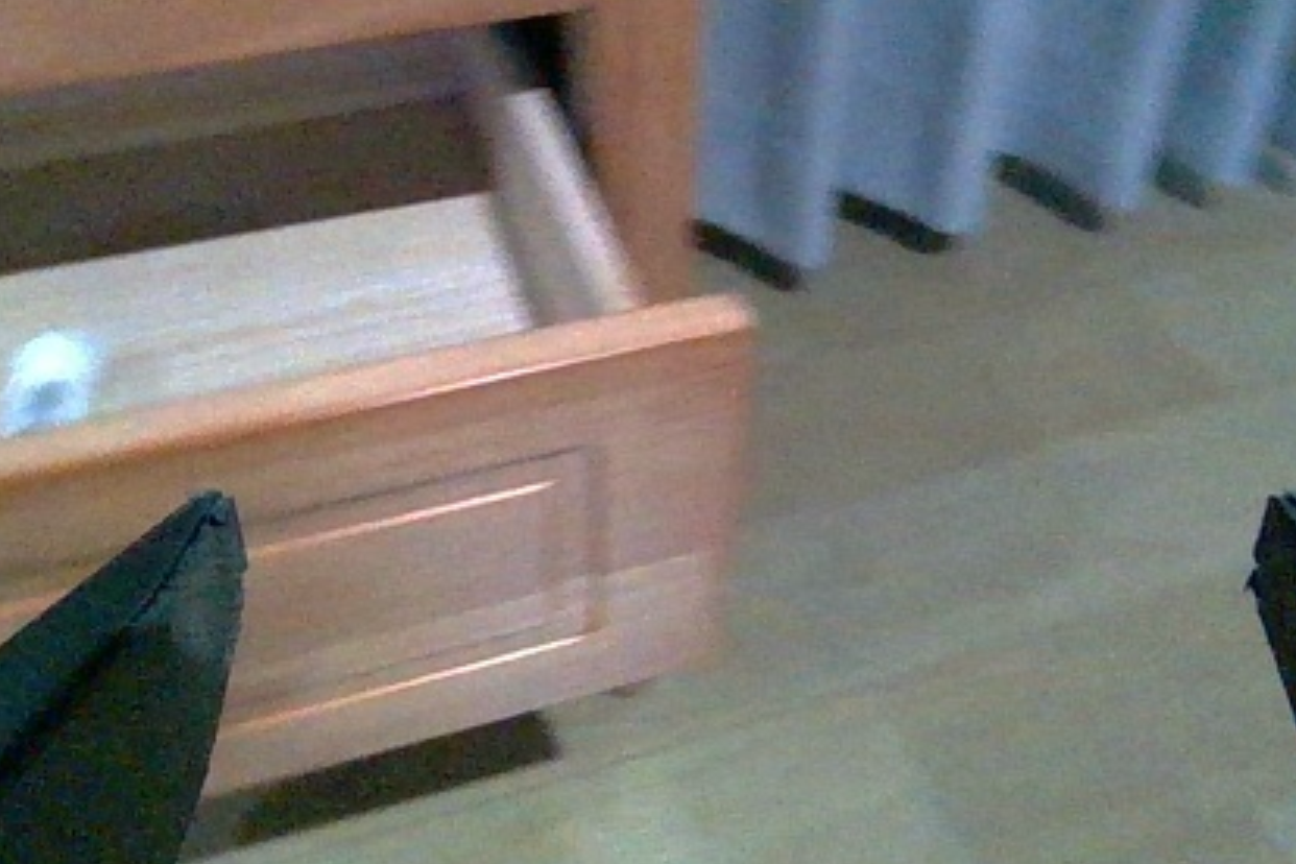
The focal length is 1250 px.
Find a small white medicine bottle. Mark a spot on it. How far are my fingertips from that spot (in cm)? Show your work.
Where the fingertips would meet: at (737, 542), depth ≈ 10.0 cm
Small white medicine bottle: at (48, 383), depth ≈ 42.1 cm
Forward = object depth − fingertip depth = 42.1 − 10.0 = 32.1 cm
Right of the fingertips ≈ -20.8 cm
Down from the fingertips ≈ 1.9 cm
Straight-line distance = √(forward² + right² + down²) = √(32.1² + (-20.8)² + 1.9²) = 38.3 cm
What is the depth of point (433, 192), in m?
0.505
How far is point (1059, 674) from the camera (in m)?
0.691
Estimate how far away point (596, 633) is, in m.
0.345
